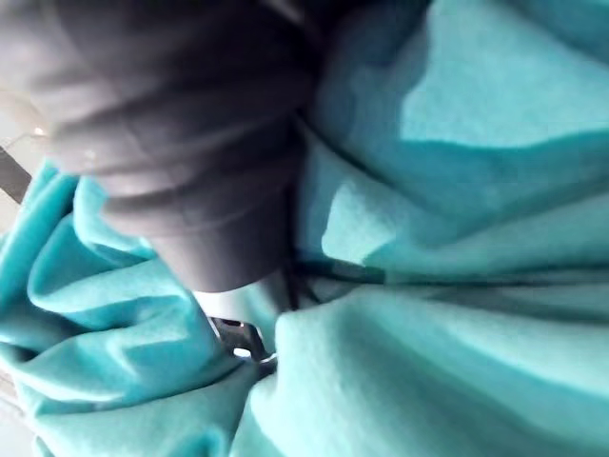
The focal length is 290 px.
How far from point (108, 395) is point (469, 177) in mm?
110

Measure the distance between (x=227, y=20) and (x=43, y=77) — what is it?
0.084 ft

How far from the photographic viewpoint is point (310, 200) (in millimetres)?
62

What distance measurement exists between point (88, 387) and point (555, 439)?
0.104 m

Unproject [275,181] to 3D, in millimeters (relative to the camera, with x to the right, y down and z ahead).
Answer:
(-4, -11, 55)

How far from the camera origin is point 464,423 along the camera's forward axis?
4.6cm

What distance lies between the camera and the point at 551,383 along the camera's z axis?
1.57 inches

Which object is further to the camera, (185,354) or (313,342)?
(185,354)

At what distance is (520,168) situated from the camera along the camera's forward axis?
6.4 centimetres

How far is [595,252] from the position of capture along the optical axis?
0.045 m

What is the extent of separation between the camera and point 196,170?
0.050 m

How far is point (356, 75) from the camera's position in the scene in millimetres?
60

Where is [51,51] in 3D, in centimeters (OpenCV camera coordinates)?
(-3.0, -2.3, 3.6)

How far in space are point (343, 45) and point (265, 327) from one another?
6.1cm

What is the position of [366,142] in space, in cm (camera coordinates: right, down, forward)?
(1.5, -2.0, 6.0)

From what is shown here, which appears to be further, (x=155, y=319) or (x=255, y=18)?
(x=155, y=319)

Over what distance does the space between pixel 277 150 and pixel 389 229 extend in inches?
1.04

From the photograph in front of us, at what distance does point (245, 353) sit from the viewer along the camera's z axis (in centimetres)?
7.7

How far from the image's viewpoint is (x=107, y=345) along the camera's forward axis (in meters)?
0.079

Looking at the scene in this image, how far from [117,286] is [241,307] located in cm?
3.7
